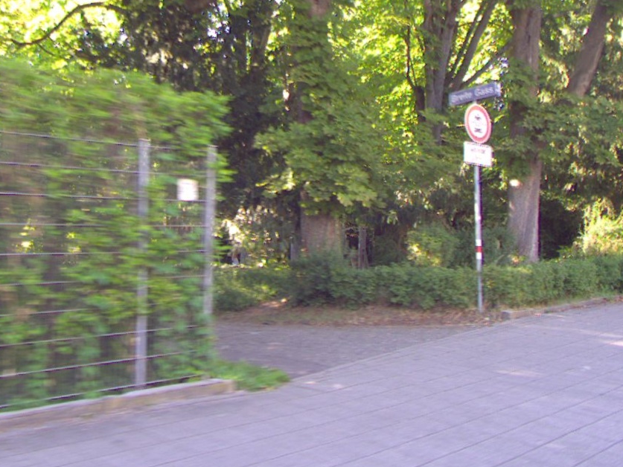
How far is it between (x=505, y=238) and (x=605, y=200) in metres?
6.66

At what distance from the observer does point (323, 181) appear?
14.7 meters

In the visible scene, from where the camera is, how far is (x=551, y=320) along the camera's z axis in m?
11.5

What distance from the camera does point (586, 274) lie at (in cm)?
1423

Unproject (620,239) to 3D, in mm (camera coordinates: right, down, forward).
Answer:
(7630, 150, 20480)

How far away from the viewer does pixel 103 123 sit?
5798mm

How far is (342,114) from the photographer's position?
574 inches

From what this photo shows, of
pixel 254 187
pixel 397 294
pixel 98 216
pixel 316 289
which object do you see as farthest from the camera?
pixel 254 187

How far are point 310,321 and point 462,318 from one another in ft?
8.05

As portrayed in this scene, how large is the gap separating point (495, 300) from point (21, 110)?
28.6 feet

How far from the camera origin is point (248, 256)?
15.8m

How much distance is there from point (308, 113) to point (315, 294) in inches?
150

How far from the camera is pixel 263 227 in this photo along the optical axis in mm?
15618

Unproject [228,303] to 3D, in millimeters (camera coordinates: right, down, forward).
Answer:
(-1676, 1345, 14810)

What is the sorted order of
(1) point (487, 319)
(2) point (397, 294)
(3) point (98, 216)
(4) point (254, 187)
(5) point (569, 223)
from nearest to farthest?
(3) point (98, 216) < (1) point (487, 319) < (2) point (397, 294) < (4) point (254, 187) < (5) point (569, 223)

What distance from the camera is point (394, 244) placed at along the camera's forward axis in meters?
21.4

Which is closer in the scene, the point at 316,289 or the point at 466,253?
the point at 316,289

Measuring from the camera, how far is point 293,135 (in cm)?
1439

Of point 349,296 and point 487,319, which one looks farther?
point 349,296

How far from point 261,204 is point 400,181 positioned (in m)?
3.00

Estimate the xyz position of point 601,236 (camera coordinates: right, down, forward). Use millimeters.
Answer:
(7355, 91, 20966)

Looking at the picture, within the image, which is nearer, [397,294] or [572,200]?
[397,294]

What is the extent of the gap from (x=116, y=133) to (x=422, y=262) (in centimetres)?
885
